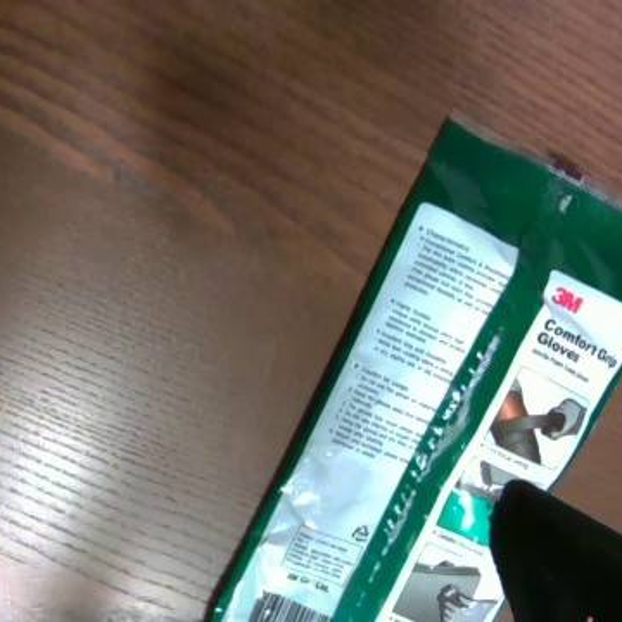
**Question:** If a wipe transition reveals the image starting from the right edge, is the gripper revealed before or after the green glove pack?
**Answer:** after

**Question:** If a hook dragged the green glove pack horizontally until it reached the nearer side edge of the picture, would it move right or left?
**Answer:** right

